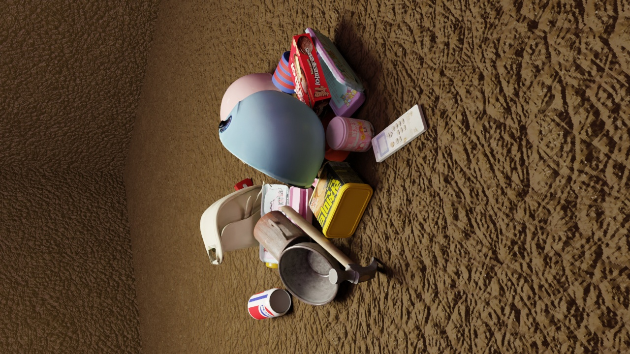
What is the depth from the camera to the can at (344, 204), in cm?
93.7
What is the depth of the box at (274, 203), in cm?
112.4
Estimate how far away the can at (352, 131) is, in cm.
90.7
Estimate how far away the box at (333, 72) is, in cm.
96.9
